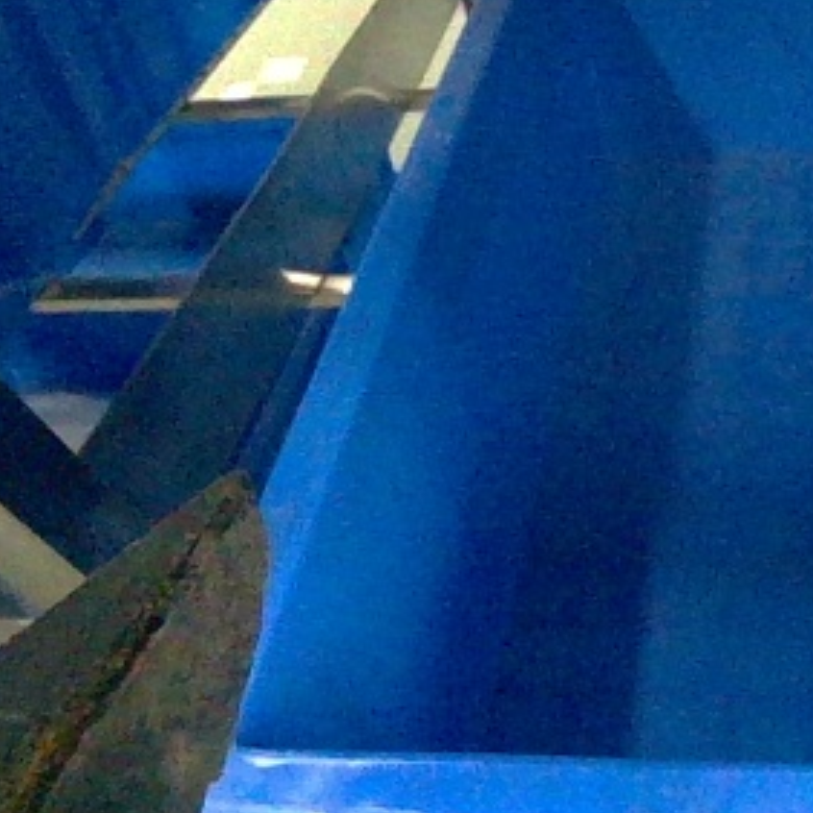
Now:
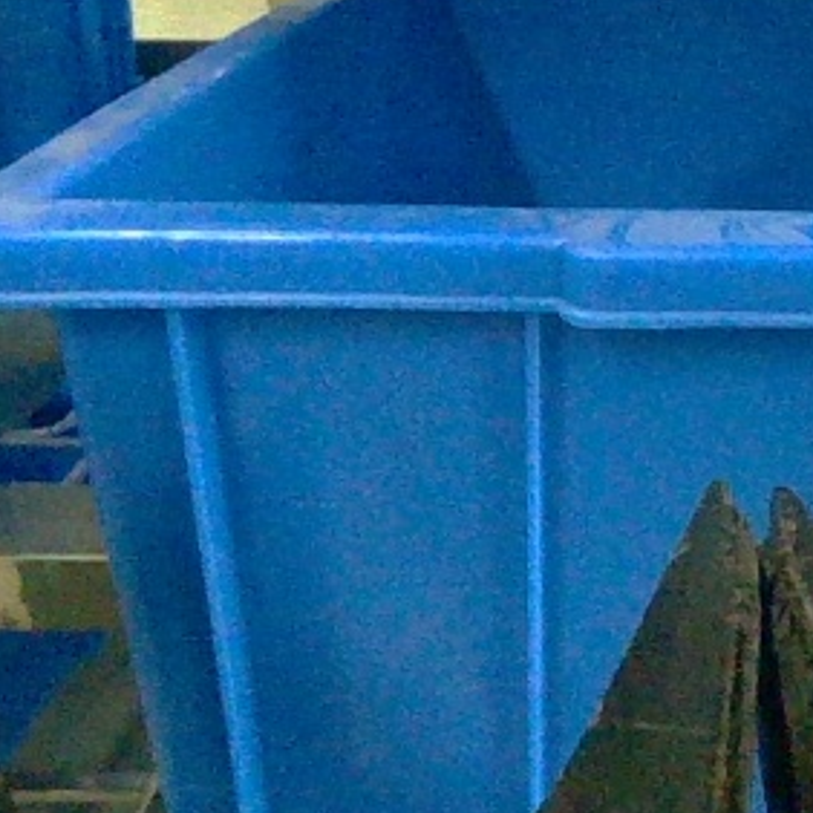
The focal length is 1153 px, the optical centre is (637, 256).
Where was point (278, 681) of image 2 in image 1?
out of view
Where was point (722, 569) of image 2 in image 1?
on the gripper
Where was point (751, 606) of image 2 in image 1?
on the gripper
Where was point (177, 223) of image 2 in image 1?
[350, 799]
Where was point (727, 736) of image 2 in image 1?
on the gripper
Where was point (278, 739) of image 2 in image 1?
out of view
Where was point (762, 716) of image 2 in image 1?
on the gripper
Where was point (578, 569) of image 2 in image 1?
out of view
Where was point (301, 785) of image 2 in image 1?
out of view
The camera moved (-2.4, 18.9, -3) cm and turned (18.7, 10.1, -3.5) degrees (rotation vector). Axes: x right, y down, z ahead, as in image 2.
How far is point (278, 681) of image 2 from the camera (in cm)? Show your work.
Match in image 1: out of view, so can't triangulate
Depth ≈ 26.6 cm
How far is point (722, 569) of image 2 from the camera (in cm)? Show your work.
Match in image 1: it moves with the camera, so can't triangulate
Depth ≈ 8.3 cm
